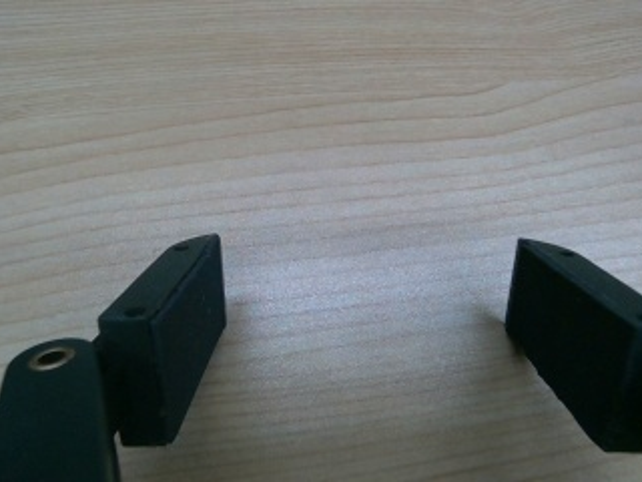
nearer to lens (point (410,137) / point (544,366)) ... point (544,366)
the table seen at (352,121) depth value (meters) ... 0.14
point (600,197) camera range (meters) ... 0.13
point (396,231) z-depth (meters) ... 0.12
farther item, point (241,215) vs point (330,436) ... point (241,215)
